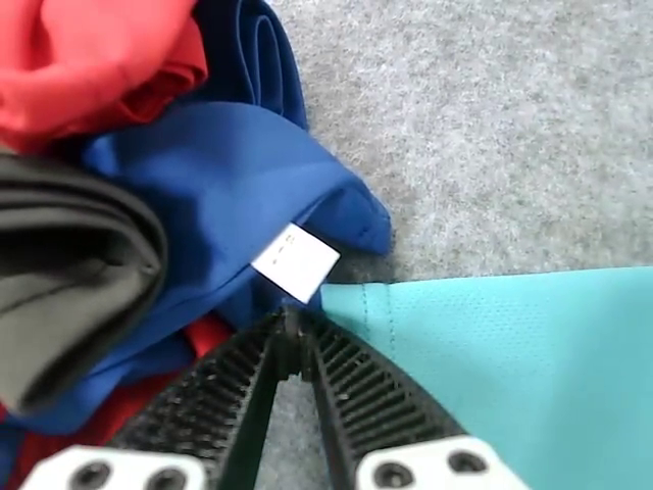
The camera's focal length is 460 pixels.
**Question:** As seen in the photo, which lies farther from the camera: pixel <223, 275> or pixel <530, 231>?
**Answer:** pixel <530, 231>

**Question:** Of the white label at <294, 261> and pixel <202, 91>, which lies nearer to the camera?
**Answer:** white label at <294, 261>

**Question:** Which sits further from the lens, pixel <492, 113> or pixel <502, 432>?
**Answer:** pixel <492, 113>

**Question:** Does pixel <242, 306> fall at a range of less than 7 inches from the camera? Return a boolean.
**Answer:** True

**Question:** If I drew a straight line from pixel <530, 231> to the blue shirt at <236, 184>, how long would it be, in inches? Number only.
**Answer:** 3.7

